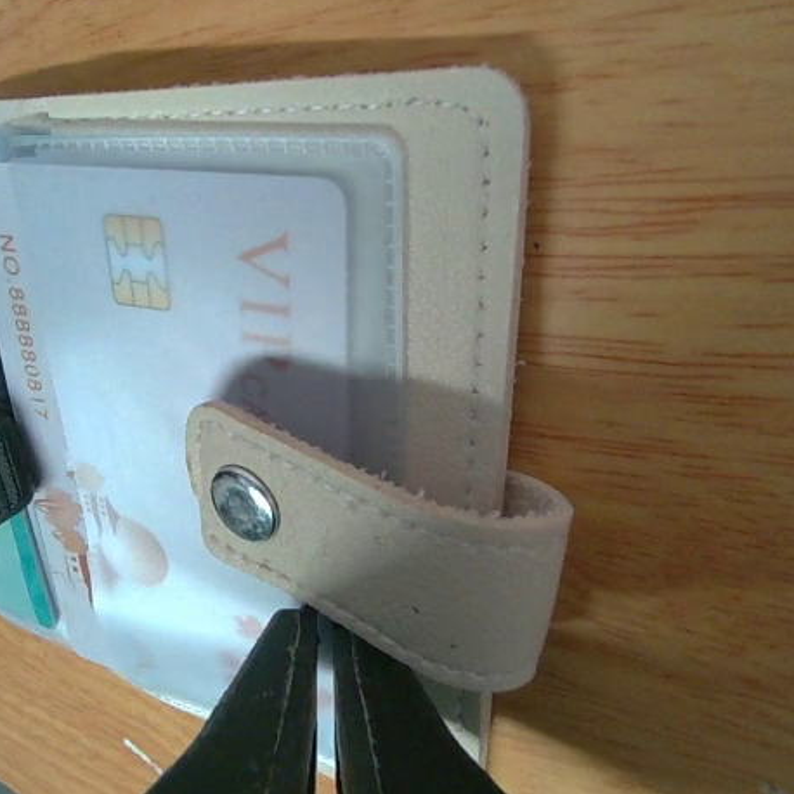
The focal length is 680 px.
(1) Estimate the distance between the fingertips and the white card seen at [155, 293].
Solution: 53 millimeters
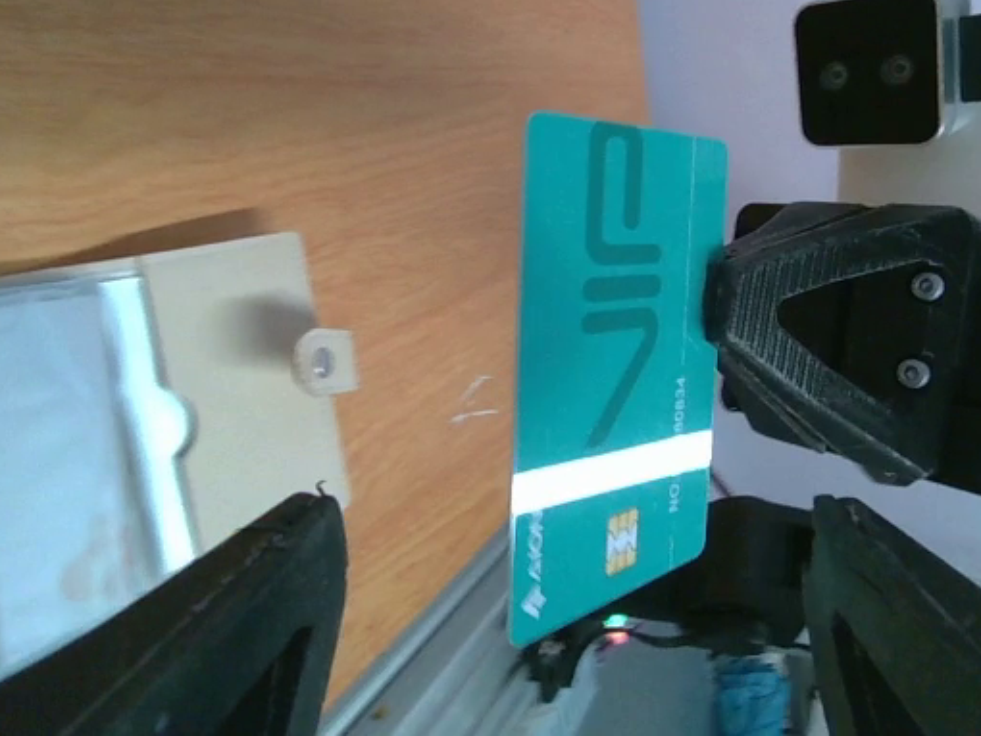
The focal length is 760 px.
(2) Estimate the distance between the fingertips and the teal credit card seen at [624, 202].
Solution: 57 millimeters
